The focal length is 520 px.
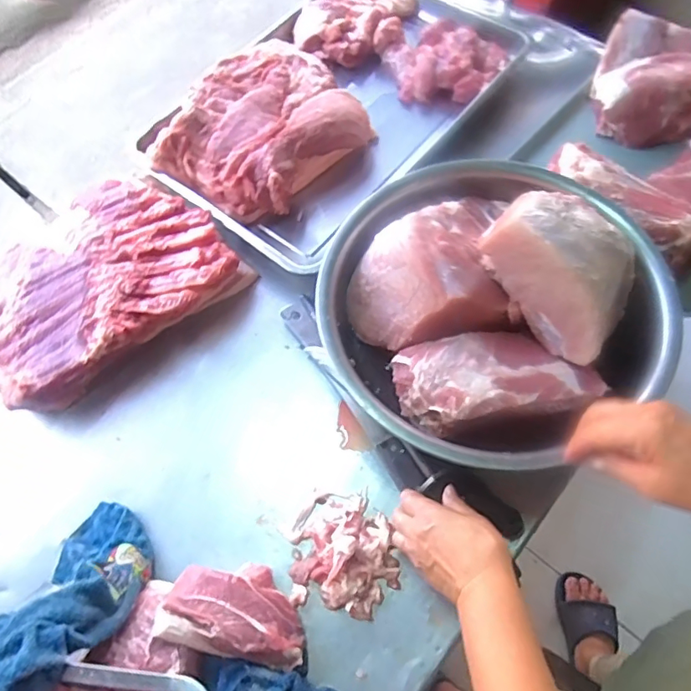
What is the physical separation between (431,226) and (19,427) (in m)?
0.57

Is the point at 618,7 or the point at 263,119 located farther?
the point at 618,7

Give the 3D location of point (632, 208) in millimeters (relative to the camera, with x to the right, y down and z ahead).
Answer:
(350, -167, 630)

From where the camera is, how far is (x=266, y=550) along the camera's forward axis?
0.58m

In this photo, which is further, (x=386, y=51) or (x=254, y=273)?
(x=386, y=51)

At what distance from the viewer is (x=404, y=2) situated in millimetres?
880

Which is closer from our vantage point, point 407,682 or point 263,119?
point 407,682

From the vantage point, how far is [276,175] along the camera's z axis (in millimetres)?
707

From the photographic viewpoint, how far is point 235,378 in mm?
668

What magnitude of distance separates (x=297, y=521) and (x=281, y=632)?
0.378 ft

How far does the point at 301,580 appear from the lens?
0.56 m

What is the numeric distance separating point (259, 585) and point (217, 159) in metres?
0.56

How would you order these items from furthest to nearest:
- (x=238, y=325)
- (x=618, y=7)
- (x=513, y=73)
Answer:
(x=618, y=7)
(x=513, y=73)
(x=238, y=325)

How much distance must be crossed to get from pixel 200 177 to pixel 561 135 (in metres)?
0.58

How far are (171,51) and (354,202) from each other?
160.9 centimetres

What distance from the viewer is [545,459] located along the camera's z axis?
0.49 metres

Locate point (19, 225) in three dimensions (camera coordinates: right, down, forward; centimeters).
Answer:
(-112.5, -41.4, 178.1)

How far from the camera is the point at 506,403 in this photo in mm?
525

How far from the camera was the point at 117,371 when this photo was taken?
675mm

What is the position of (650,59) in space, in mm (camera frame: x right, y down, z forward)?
(432, -405, 732)

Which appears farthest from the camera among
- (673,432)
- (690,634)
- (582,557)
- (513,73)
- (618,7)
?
(618,7)

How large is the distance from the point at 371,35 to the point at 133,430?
0.73m

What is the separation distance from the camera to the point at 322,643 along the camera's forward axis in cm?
53.4
